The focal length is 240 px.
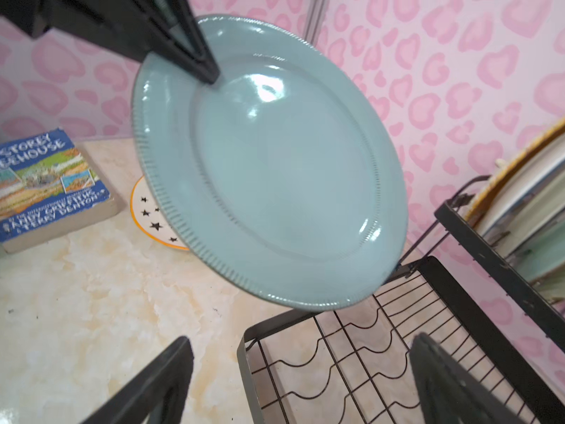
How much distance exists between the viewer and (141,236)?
0.408 metres

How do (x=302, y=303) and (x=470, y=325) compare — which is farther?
(x=470, y=325)

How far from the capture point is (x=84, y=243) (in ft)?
1.232

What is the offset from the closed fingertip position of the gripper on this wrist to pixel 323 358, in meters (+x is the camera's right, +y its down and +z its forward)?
(0.056, 0.151, 0.251)

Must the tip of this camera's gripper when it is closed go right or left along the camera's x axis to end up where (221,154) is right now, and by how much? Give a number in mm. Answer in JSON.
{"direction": "left", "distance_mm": 45}

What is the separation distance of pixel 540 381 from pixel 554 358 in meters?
0.166

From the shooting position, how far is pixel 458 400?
58mm

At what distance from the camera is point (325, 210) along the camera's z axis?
0.591 feet

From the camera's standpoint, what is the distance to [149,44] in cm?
13.7

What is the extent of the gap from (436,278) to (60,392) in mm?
575

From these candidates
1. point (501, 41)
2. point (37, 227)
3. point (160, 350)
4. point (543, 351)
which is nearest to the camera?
point (160, 350)

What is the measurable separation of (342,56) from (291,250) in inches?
26.96

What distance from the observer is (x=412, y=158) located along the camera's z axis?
56.3cm

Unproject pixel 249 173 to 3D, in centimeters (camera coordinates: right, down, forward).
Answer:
(-2.1, -2.4, 16.3)

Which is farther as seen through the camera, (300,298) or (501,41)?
(501,41)

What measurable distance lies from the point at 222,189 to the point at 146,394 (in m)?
0.097

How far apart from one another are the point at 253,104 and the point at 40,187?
0.404 meters

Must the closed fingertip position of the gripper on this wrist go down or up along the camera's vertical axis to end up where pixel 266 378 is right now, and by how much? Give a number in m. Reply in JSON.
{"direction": "down", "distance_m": 0.154}

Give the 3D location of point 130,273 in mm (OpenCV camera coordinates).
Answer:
(-219, 84, 364)

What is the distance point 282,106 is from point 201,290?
0.945ft

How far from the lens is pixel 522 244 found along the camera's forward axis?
0.618 feet

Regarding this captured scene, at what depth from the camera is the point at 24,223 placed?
1.142 feet

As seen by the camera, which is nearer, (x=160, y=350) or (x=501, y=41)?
(x=160, y=350)

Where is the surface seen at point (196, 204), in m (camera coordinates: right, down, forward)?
(-0.045, -0.004, 0.130)

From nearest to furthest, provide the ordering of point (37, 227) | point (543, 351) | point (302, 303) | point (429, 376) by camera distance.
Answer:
point (429, 376), point (302, 303), point (37, 227), point (543, 351)

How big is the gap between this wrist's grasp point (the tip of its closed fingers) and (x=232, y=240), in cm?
6.3

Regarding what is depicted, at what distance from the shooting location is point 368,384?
0.332m
